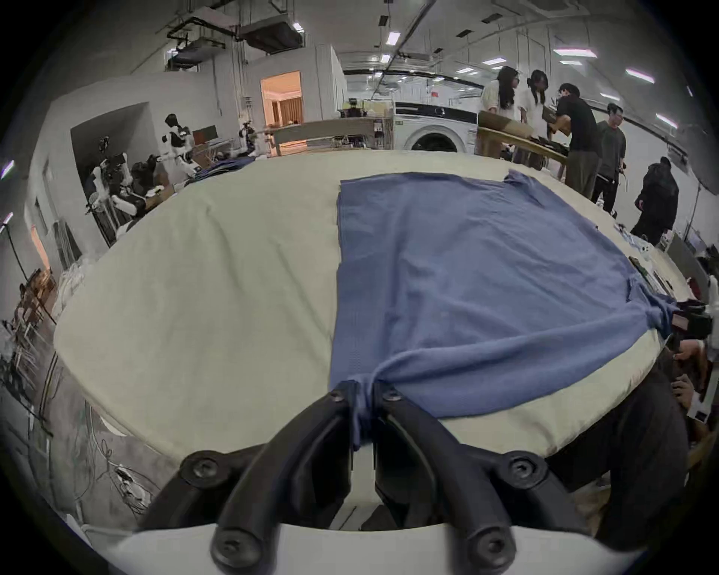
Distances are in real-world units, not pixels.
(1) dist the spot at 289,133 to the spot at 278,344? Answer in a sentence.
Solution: The distance from the spot at 289,133 to the spot at 278,344 is 1.566 metres.
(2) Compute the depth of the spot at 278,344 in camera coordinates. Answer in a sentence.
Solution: The distance from the camera to the spot at 278,344 comes out to 0.159 metres.
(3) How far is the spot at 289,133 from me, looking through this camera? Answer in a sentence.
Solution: From the lens, the spot at 289,133 is about 1.171 metres away.
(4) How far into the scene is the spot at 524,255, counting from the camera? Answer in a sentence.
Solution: Along the camera's viewing axis, the spot at 524,255 is 0.239 metres out.
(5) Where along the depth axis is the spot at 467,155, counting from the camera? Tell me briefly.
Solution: The depth of the spot at 467,155 is 0.843 metres.
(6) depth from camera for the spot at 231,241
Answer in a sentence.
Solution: Relative to the camera, the spot at 231,241 sits at a depth of 0.269 metres.
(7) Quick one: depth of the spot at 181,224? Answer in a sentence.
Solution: From the lens, the spot at 181,224 is about 0.347 metres away.
